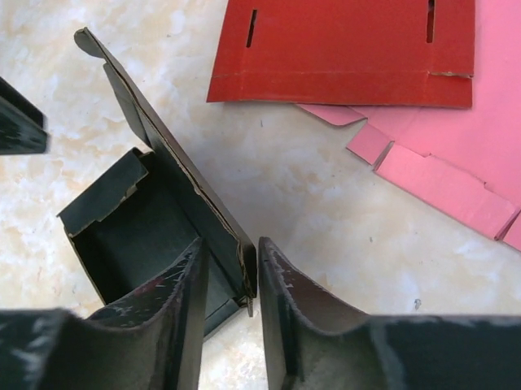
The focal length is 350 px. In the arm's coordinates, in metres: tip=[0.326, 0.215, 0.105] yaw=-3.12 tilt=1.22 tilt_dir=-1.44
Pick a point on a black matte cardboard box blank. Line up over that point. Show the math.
Black matte cardboard box blank: at (150, 206)
Going straight down, the gripper lands at: (274, 272)
Gap right in the image ≈ -0.091 m
Gap up in the image ≈ 0.050 m
Image right, in the arm's axes = (cos(yaw), sin(yaw)) = (cos(-3.12), sin(-3.12)) = (-1.000, -0.022)
Image up, in the arm's axes = (-sin(yaw), cos(yaw)) = (0.022, -1.000)
Move = gap right × image right + gap up × image up = -0.091 × (-1.000, -0.022) + 0.050 × (0.022, -1.000) = (0.092, -0.048) m
Goal = tip + move = (0.326, 0.215) + (0.092, -0.048) = (0.418, 0.167) m
Length of the move = √(0.092² + (-0.048)²) = 0.104 m
Already lined up (within 0.02 m)? 0.104 ≥ 0.02, so no
